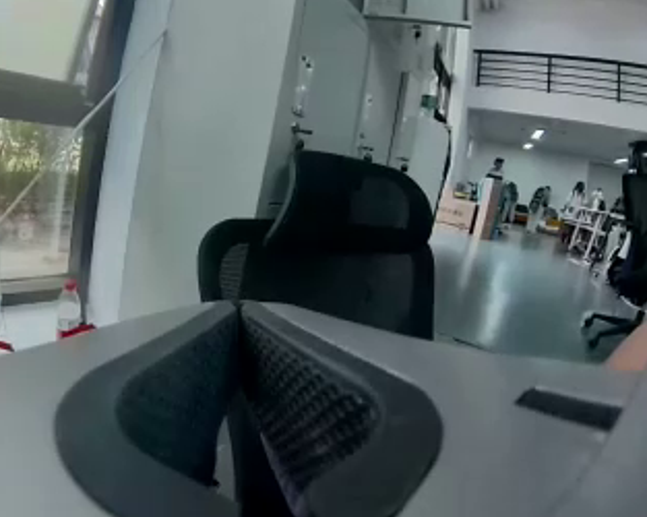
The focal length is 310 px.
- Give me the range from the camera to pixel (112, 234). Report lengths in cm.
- 81.7 centimeters
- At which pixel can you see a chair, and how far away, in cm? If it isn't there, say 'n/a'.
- (342, 245), 56.6 centimeters
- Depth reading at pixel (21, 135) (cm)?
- 62.3 centimeters
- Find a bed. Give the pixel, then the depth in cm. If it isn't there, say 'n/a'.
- n/a
